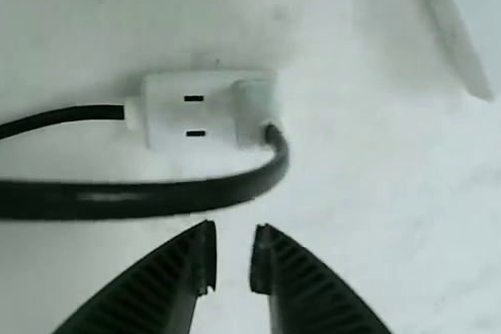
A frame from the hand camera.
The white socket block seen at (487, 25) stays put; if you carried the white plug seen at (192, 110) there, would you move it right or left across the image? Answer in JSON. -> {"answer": "right"}
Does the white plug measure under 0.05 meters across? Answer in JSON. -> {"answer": true}
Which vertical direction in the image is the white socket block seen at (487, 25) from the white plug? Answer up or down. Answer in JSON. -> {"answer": "up"}
